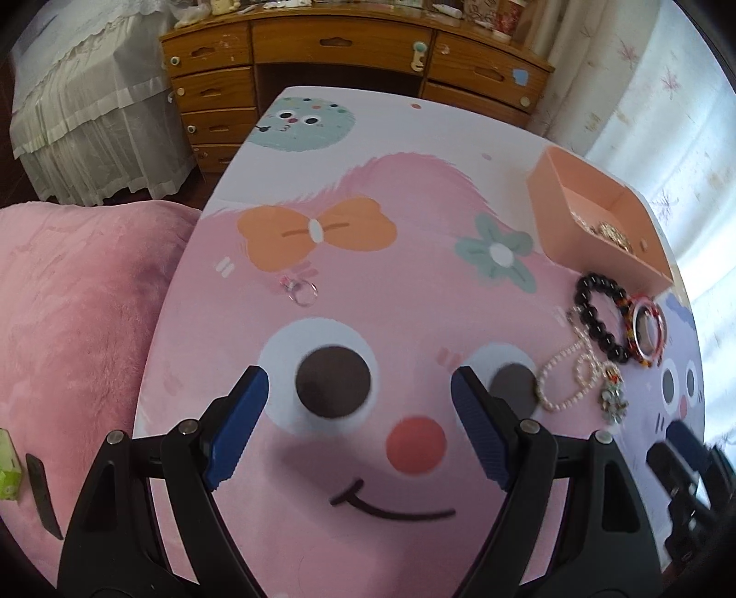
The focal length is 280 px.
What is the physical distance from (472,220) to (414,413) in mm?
155

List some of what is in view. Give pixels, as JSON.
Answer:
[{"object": "pink cushion", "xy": [69, 322]}, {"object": "white skirt", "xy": [83, 115]}, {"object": "small ring", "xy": [301, 287]}]

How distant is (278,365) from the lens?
0.495 feet

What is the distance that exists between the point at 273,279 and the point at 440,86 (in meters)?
0.77

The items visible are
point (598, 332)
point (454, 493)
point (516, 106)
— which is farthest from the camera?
point (516, 106)

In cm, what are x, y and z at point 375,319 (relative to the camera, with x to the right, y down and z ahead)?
(0.8, 1.9, 16.8)

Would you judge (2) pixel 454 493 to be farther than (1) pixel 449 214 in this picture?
No

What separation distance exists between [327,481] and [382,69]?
853 millimetres

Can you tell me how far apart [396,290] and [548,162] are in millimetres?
196

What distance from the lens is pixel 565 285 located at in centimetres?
19.4

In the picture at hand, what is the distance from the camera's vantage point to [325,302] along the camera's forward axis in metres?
0.17

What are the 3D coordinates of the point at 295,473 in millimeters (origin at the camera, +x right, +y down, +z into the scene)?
(-35, 98, 124)

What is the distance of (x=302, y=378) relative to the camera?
0.488 ft

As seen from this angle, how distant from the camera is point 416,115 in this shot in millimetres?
285

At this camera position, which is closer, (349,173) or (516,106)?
(349,173)

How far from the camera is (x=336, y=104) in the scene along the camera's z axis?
0.28 meters

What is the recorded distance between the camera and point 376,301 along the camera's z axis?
0.570ft

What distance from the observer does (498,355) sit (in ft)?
0.54
